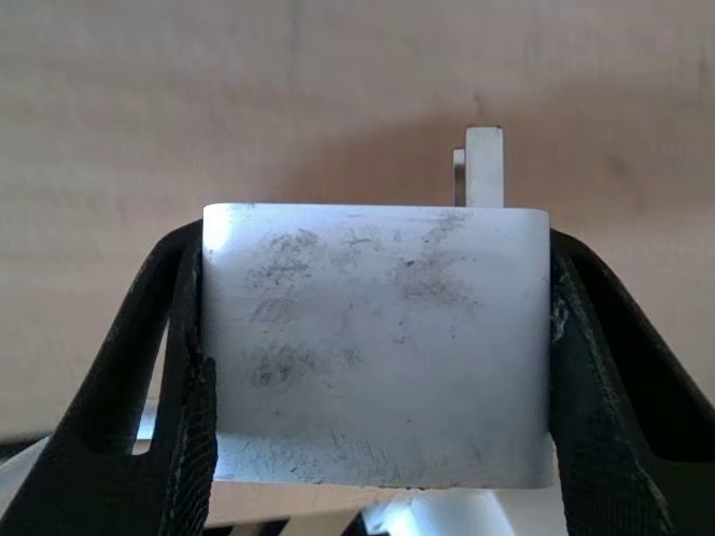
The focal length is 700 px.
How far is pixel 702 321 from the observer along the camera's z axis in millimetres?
276

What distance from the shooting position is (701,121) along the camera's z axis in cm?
17.9

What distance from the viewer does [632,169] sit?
0.605 ft

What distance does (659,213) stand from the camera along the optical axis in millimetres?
207

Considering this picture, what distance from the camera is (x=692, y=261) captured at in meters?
0.237

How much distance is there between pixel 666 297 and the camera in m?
0.251

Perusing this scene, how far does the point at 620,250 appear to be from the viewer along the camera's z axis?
0.216 metres

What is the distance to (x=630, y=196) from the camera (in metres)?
0.194
